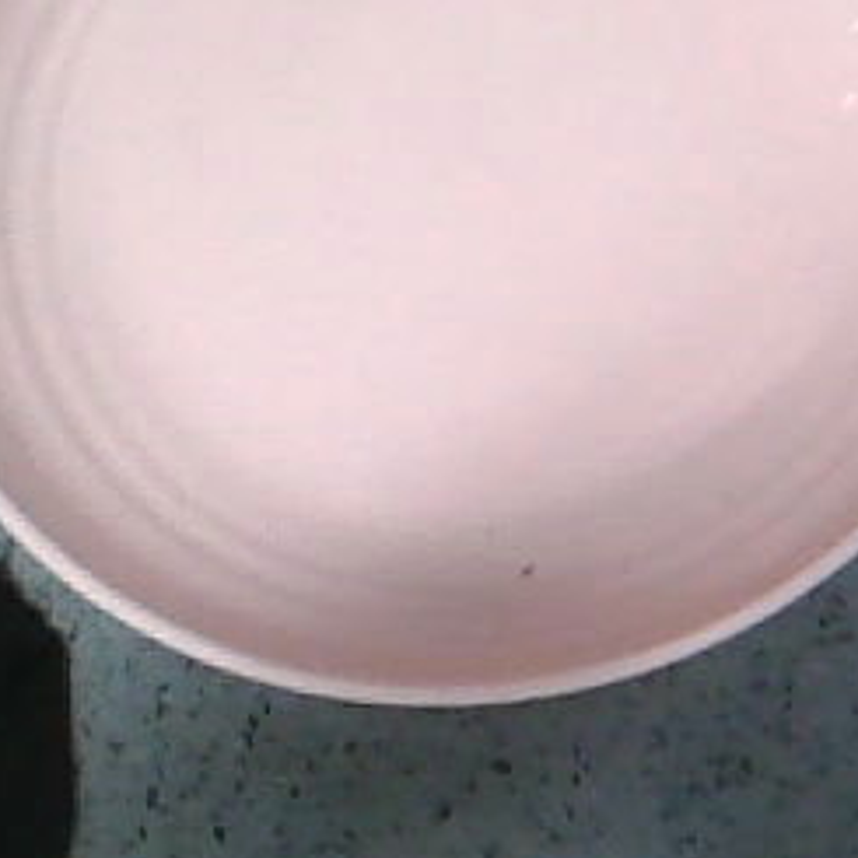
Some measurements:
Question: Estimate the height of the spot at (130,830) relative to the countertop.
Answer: about 0.0 inches

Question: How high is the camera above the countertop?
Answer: about 11.1 inches

